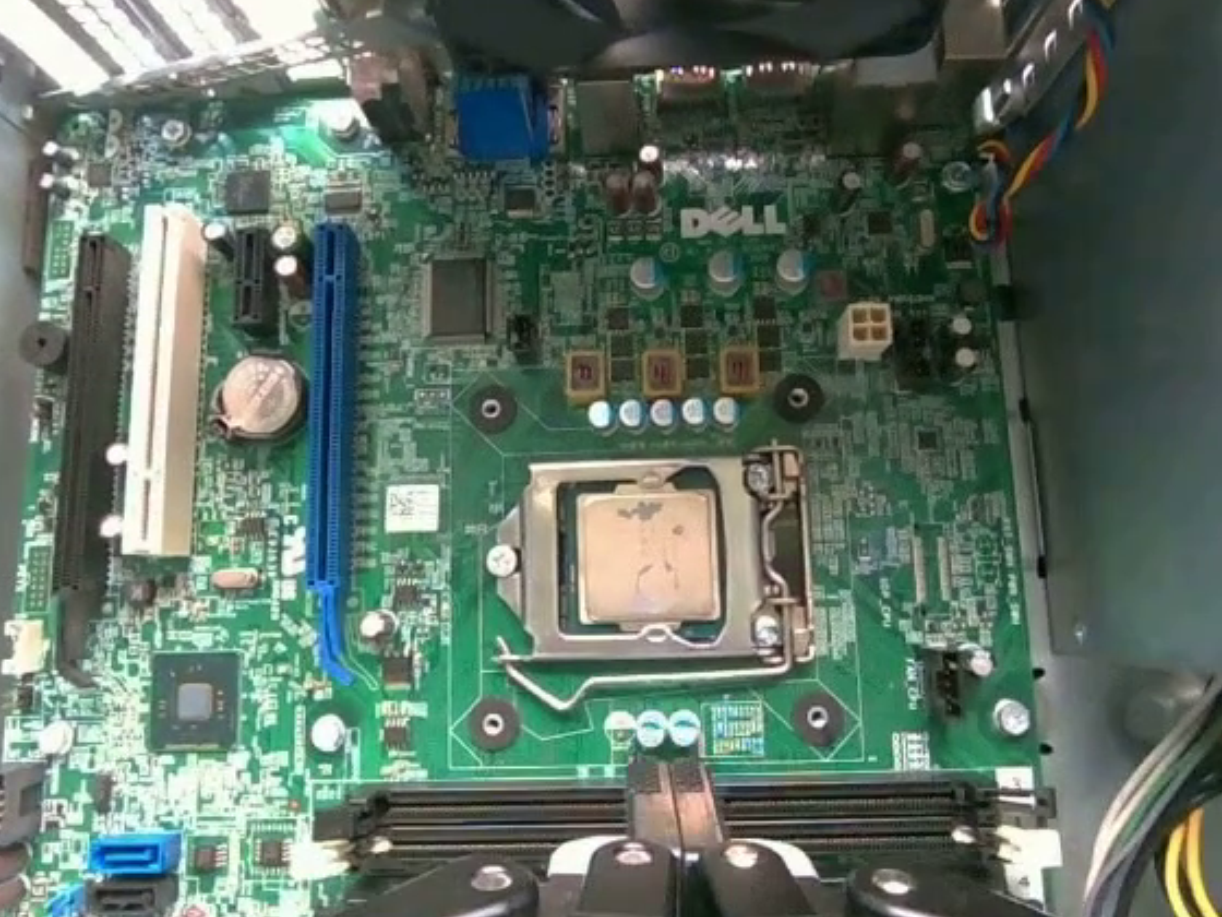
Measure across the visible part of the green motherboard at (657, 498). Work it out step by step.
Physical size ≈ 24.2 cm
Endpoints: (23, 542), (1013, 474)
Apparent size = √((1013 - 23)² + (542 - 474)²) = 992 px
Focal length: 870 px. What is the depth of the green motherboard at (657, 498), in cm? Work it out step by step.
Distance = focal length · physical size / apparent size = 870 · 24.2 / 992 = 21.2 cm
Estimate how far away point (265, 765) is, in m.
0.201
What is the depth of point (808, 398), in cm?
20.9
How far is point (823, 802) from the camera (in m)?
0.189
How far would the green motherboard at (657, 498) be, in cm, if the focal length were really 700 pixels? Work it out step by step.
Distance = focal length · physical size / apparent size = 700 · 24.2 / 992 = 17.1 cm
